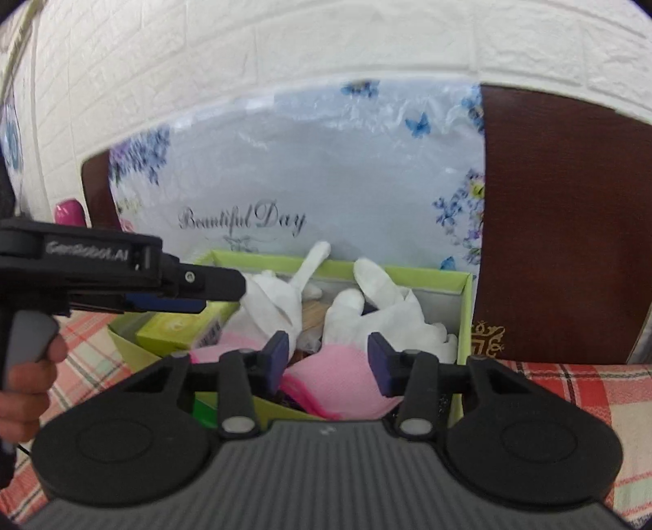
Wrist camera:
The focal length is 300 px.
- Compute the depth of the spot at (x=498, y=283) in camera coordinates.
a. 0.132 m b. 0.393 m c. 0.678 m d. 0.228 m
- d.
- Can you tell if the spot at (x=552, y=151) is closer to the camera than the spot at (x=278, y=196)?
a. Yes b. No
- a.
- In terms of distance to the camera, which is greater: the spot at (x=547, y=316) or the spot at (x=122, y=266)?
a. the spot at (x=547, y=316) b. the spot at (x=122, y=266)
- a.
- Checking: how far is the spot at (x=262, y=323) from my camera right now?
a. 0.218 m b. 0.147 m
- a.
